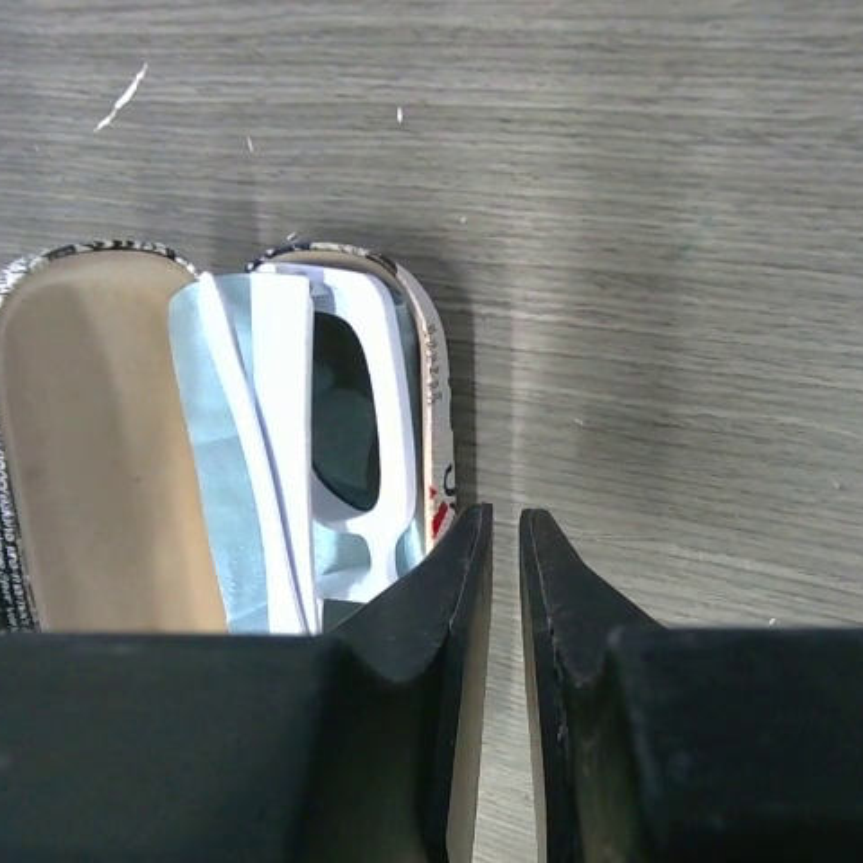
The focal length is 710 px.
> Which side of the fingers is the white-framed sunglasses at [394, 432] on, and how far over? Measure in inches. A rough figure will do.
1 inch left.
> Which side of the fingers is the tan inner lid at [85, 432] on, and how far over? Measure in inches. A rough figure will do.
3 inches left.
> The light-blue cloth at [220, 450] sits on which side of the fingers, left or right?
That's left.
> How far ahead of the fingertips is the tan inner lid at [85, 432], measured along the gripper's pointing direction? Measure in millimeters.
Close to 11 millimeters.
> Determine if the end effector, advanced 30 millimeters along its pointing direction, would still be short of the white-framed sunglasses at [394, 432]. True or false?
false
